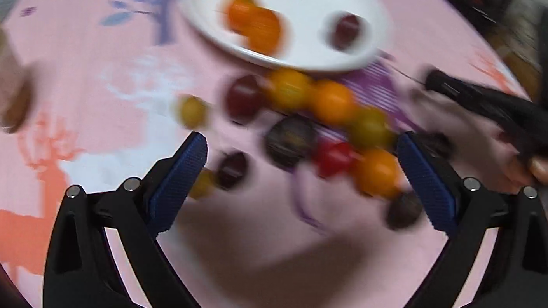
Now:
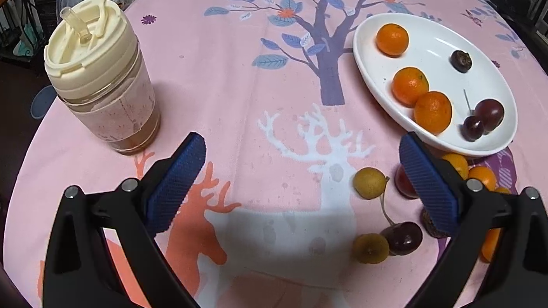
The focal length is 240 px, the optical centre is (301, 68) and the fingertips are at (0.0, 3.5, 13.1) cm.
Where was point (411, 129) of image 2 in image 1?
[234, 53]
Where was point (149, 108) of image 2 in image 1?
[13, 80]
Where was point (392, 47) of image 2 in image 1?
out of view
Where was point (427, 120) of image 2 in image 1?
[256, 41]
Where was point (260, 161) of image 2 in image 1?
[99, 108]
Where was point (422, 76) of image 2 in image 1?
out of view
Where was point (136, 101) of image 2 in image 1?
[4, 74]
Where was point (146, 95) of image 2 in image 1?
[11, 69]
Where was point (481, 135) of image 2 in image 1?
[335, 51]
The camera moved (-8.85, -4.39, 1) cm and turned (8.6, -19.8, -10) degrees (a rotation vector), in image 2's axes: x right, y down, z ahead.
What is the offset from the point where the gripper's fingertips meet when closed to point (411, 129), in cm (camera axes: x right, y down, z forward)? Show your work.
In image 1: (234, 53)
Lens distortion: too large to triangulate
Estimated depth ≈ 19.6 cm
Right of the camera ≈ 9.9 cm
Down from the camera ≈ 5.4 cm
Offset = (right, down, depth) - fingertips = (9.9, 5.4, 19.6) - (0.0, 3.5, 13.1) = (9.9, 1.9, 6.5) cm
Is that point where the fingertips would close? no
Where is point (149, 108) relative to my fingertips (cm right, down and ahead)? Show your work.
In image 1: (13, 80)
Lens distortion: too large to triangulate
Estimated depth ≈ 16.8 cm
Right of the camera ≈ -12.7 cm
Down from the camera ≈ 3.3 cm
Offset = (right, down, depth) - fingertips = (-12.7, 3.3, 16.8) - (0.0, 3.5, 13.1) = (-12.7, -0.2, 3.7) cm
Is that point where the fingertips would close? no
